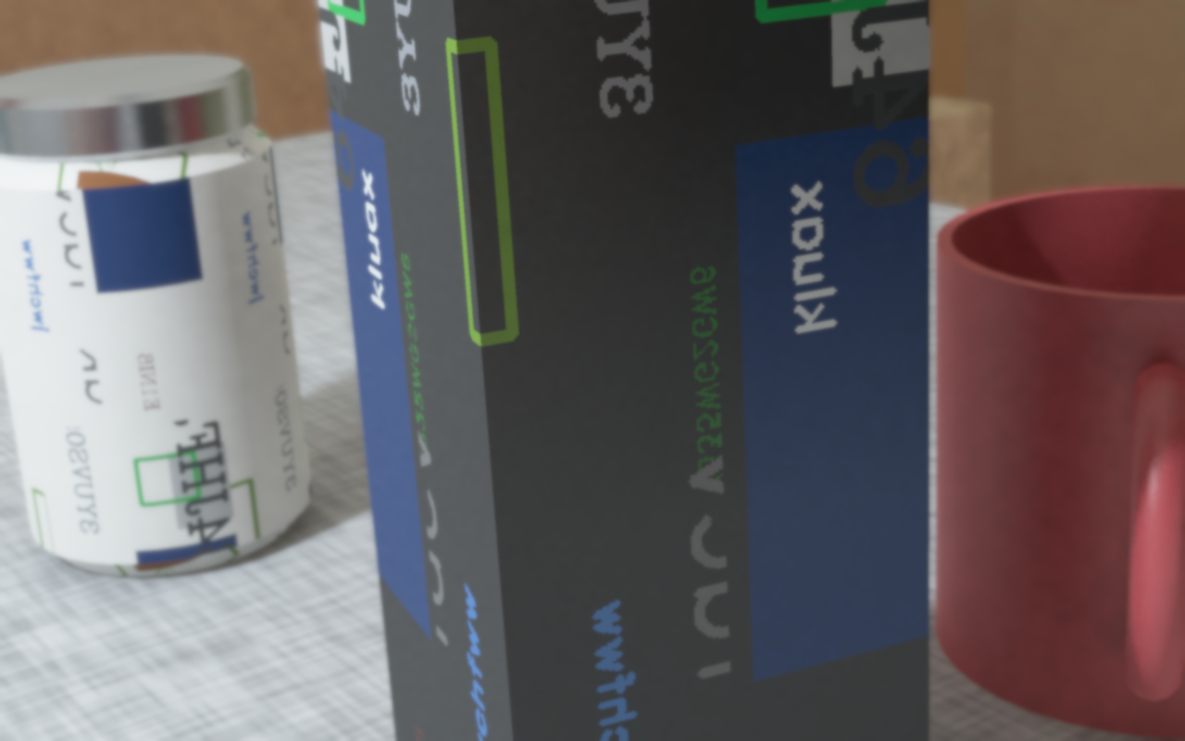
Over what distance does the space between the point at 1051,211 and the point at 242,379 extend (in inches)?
7.68

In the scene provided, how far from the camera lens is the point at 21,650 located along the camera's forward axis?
420 mm

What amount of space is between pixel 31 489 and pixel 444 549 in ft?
0.679

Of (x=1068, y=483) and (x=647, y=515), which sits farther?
(x=1068, y=483)

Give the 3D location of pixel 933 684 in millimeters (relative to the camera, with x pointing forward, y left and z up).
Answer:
(380, -71, -65)

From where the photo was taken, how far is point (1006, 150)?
130.35 inches

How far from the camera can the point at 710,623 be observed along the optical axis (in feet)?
0.911

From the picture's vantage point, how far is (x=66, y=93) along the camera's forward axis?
42.4cm

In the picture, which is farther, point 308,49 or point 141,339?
point 308,49

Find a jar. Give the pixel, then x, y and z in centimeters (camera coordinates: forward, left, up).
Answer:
(147,314), at (42.9, 10.4, 1.3)

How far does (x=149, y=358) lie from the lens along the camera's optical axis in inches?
17.01

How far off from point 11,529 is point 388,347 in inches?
9.19

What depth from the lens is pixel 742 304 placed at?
264mm

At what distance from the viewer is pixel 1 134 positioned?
0.424m

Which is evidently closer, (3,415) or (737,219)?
(737,219)

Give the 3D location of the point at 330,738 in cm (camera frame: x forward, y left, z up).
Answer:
(37.3, 5.4, -7.5)

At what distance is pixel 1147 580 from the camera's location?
1.007 ft

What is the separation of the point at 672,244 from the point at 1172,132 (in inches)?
119.25
